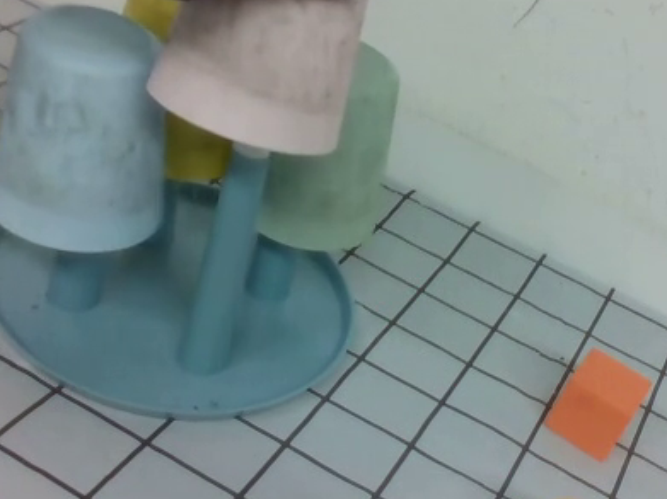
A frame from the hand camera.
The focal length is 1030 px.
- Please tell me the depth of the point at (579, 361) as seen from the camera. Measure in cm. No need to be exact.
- approximately 53 cm
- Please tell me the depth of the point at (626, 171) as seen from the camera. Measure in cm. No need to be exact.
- approximately 56 cm
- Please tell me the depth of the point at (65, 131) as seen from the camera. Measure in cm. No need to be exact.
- approximately 40 cm
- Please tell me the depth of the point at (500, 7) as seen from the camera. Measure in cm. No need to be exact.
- approximately 55 cm
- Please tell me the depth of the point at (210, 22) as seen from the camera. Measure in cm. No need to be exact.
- approximately 35 cm
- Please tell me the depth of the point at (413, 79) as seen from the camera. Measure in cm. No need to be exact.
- approximately 59 cm
